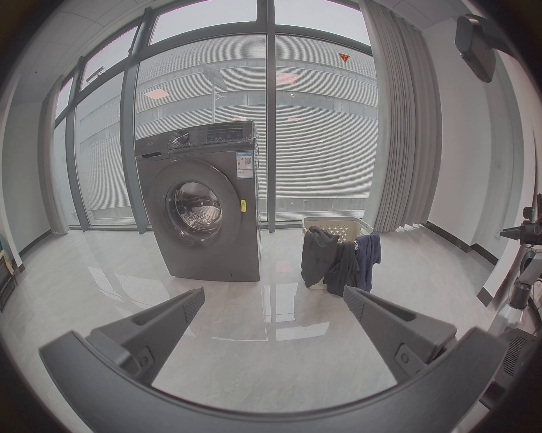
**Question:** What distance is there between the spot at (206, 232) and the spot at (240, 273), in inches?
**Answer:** Roughly 12 inches

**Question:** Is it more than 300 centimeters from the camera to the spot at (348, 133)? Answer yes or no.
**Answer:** No

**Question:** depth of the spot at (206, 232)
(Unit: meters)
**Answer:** Roughly 0.71 meters

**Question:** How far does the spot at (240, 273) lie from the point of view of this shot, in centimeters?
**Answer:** Roughly 78 centimeters

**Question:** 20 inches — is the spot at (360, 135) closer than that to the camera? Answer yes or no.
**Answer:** No

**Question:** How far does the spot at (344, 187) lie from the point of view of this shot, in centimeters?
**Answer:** Roughly 144 centimeters

